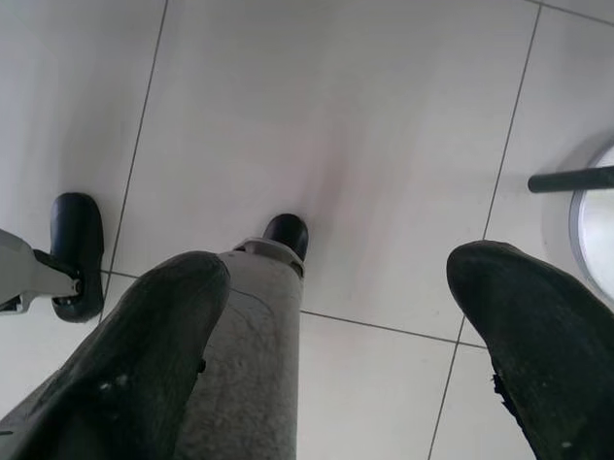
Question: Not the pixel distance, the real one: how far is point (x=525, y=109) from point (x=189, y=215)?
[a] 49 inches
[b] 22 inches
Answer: [b]

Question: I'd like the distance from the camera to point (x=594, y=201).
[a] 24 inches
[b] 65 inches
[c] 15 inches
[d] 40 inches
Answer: [a]

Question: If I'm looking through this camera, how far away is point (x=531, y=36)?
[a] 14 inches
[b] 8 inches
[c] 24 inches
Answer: [c]

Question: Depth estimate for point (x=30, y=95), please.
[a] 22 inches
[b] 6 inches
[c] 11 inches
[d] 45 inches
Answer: [a]

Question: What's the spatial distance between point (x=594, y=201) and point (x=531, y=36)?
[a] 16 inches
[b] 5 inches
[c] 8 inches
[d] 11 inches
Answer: [d]

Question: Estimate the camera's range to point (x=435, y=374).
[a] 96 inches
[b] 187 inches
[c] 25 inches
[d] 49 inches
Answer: [c]

